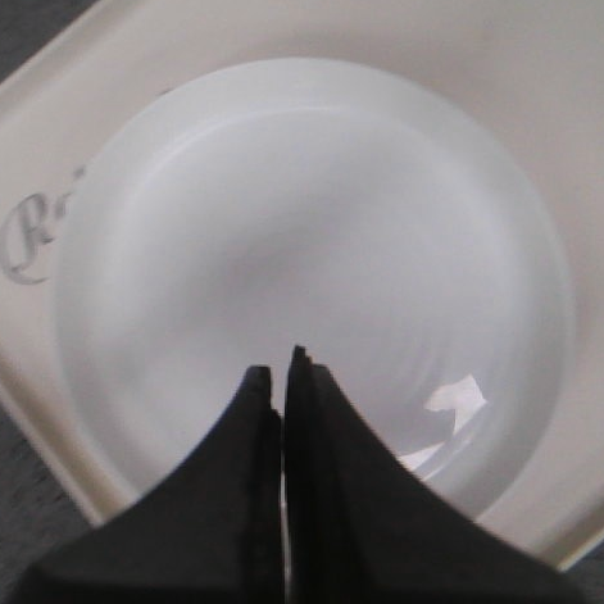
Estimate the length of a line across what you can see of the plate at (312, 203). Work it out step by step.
Actual size ≈ 18.0 cm
Edges: (55, 268), (571, 296)
Apparent size = √((571 − 55)² + (296 − 268)²) = 517 px
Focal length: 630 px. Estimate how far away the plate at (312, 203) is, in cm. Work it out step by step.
Depth = focal length × actual size / apparent size = 630 × 18.0 / 517 = 21.9 cm
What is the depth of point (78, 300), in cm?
23.2
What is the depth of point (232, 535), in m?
0.064
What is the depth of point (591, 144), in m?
0.238
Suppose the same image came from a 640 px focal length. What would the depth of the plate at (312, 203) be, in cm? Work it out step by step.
Depth = focal length × actual size / apparent size = 640 × 18.0 / 517 = 22.3 cm
